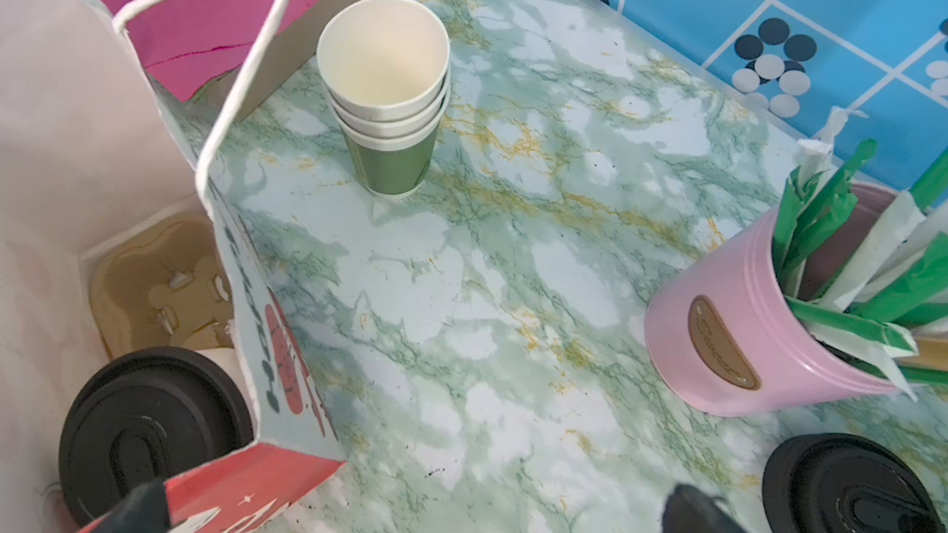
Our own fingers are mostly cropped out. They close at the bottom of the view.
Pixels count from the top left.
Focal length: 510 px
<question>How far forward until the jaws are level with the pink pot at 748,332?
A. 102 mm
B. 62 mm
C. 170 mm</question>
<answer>C</answer>
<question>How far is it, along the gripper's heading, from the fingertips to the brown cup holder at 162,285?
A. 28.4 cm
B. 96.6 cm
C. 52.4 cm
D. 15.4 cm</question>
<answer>A</answer>
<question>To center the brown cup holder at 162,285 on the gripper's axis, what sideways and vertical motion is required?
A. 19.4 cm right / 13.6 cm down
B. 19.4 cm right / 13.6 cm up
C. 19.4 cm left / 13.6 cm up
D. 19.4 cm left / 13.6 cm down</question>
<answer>D</answer>
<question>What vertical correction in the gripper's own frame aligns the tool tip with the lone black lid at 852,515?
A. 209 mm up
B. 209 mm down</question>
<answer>B</answer>
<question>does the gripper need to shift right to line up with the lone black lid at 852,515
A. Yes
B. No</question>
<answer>A</answer>
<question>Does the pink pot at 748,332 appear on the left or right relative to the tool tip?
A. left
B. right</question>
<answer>B</answer>
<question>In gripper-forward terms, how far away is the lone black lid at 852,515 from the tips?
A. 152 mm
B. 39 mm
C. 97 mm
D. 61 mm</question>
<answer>A</answer>
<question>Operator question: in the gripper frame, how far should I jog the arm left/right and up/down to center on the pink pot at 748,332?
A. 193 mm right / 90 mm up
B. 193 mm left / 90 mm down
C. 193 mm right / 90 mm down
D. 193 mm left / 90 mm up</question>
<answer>C</answer>
